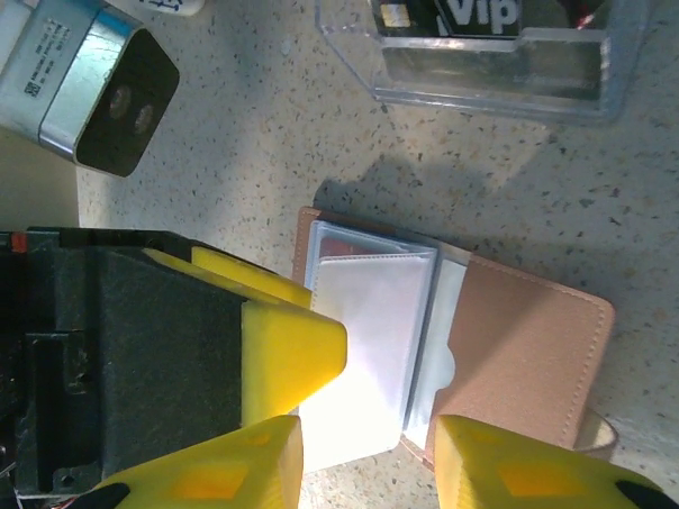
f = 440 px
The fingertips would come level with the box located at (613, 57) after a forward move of 3.0 in.
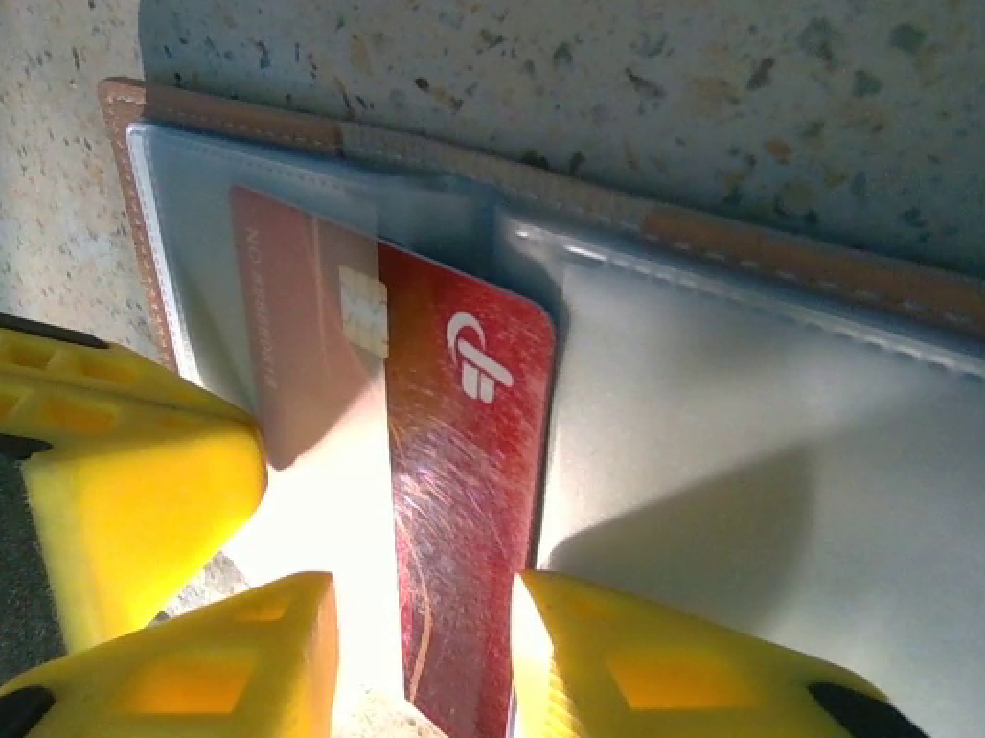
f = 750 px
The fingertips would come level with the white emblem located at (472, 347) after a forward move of 0.3 in.
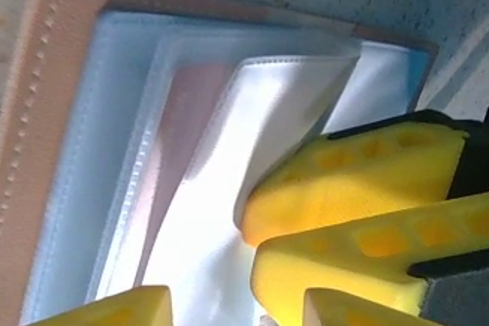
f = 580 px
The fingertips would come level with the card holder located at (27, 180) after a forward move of 0.9 in.
